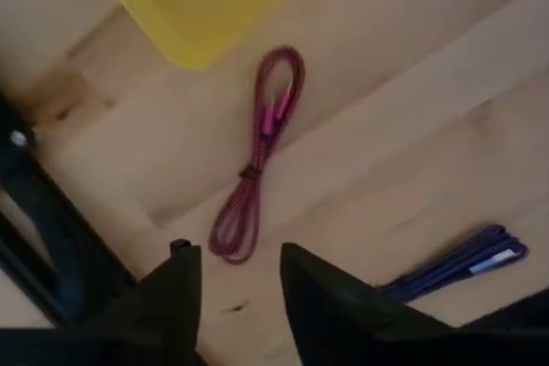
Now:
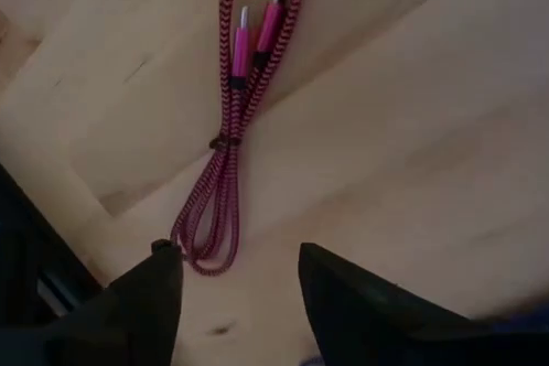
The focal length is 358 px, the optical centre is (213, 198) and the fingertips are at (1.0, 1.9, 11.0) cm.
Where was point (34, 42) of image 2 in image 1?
[110, 104]
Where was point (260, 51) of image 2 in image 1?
[278, 119]
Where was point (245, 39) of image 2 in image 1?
[272, 112]
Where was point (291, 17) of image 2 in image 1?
[296, 98]
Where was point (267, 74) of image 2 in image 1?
[280, 131]
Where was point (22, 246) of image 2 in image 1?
[93, 254]
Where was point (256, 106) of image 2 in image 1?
[272, 151]
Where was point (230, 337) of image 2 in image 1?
[244, 314]
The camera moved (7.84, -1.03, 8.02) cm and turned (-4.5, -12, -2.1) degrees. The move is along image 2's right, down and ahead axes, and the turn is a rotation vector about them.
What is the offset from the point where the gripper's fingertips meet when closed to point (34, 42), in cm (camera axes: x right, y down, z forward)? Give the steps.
In image 1: (110, 104)
Lens distortion: small
Corrected for the turn = (110, 104) rotated by (4.5, 12, 2.1) degrees = (190, 75)
Shift in x = 190 − 34 = 156 px
Pixels from centre = 190 − 213 = -23 px
Depth = (focal length × move right − pixels from centre × move ahead) ÷ shift = (358 × 7.84 − (-23) × 8.02) ÷ 156 = (2806.72 − (-184.46)) ÷ 156 = 2991.18 ÷ 156 = 19.2 cm
Right of the camera ≈ -9.7 cm
Down from the camera ≈ -8.5 cm
Offset = (right, down, depth) − fingertips = (-9.7, -8.5, 19.2) − (1.0, 1.9, 11.0) = (-10.7, -10.4, 8.2) cm
Is that point where the fingertips would close? no
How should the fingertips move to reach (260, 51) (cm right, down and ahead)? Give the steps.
In image 1: (278, 119)
Lens distortion: small
Corrected for the turn = (278, 119) rotated by (4.5, 12, 2.1) degrees = (366, 87)
Shift in x = 366 − 260 = 106 px
Pixels from centre = 366 − 213 = 153 px
Depth = (focal length × move right − pixels from centre × move ahead) ÷ shift = (358 × 7.84 − 153 × 8.02) ÷ 106 = (2806.72 − 1227.06) ÷ 106 = 1579.66 ÷ 106 = 14.9 cm
Right of the camera = (x − centre x) × depth ÷ focal length = (260 − 213) × 14.9 ÷ 358 = 2.0 cm
Down from the camera = (y − centre y) × depth ÷ focal length = (51 − 198) × 14.9 ÷ 358 = -6.1 cm
Offset = (right, down, depth) − fingertips = (2.0, -6.1, 14.9) − (1.0, 1.9, 11.0) = (1.0, -8.0, 3.9) cm
Is that point where the fingertips would close? no
